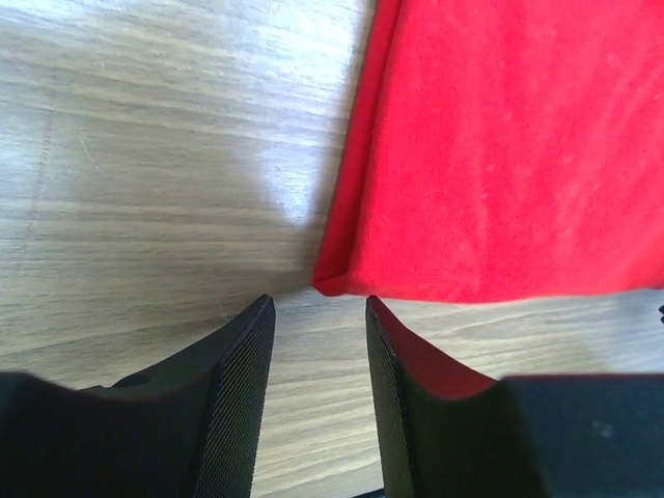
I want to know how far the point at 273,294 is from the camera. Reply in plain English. Roughly 15.2 centimetres from the viewpoint.
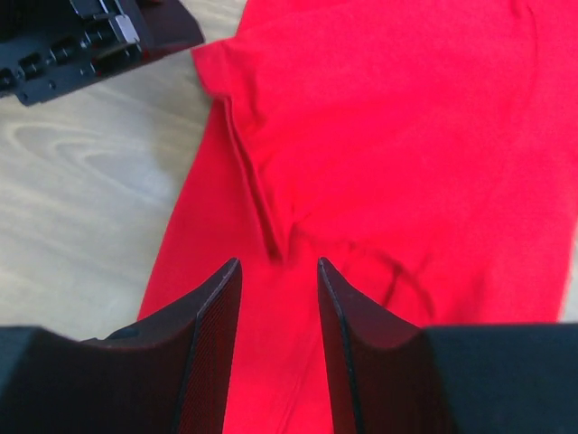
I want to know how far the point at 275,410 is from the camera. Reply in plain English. Roughly 21.9 centimetres from the viewpoint.
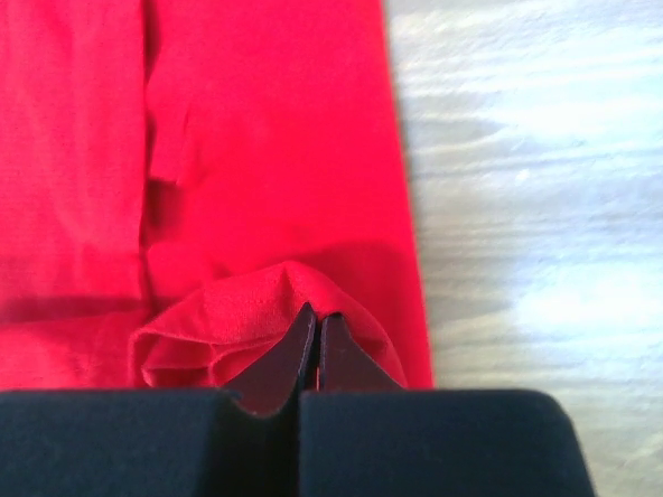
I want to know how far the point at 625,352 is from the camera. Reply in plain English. Roughly 17.3 centimetres from the viewpoint.
